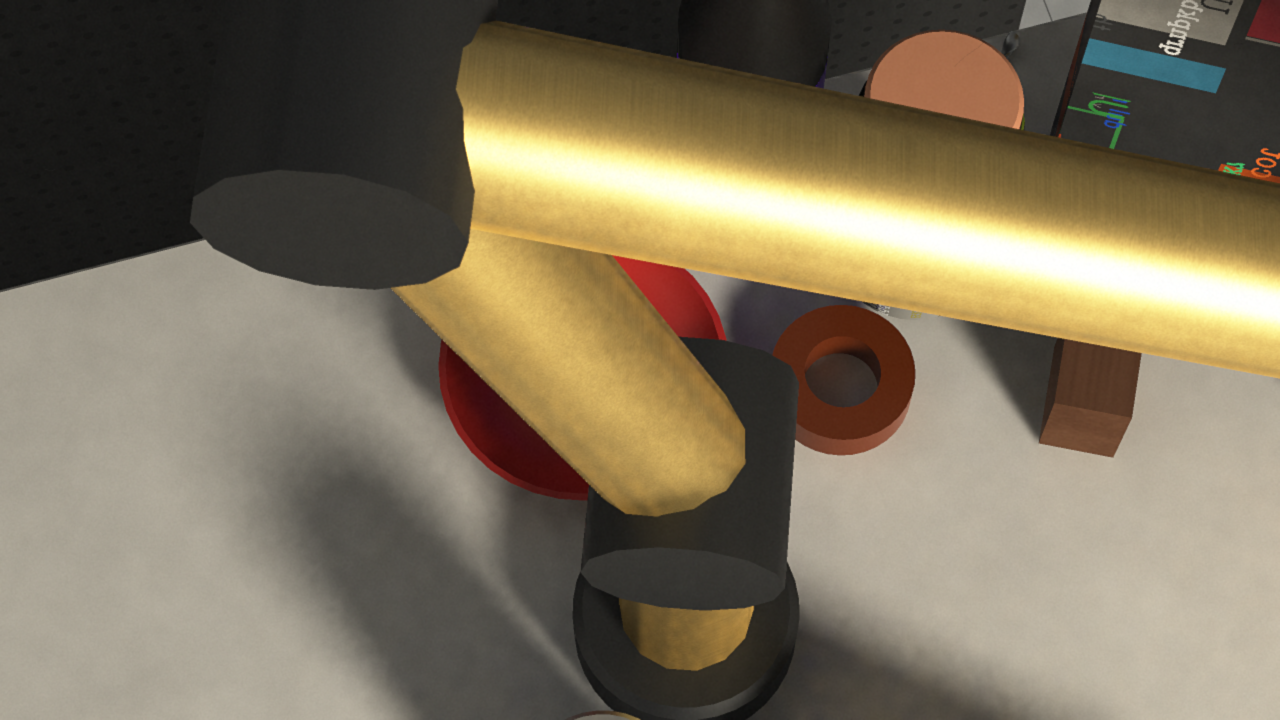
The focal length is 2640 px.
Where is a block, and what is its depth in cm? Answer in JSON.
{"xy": [1089, 397], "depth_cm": 107.0}
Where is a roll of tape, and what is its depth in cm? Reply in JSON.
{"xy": [860, 343], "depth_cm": 111.3}
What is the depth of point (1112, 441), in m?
1.09
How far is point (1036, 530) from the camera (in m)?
1.10
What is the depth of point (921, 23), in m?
1.79
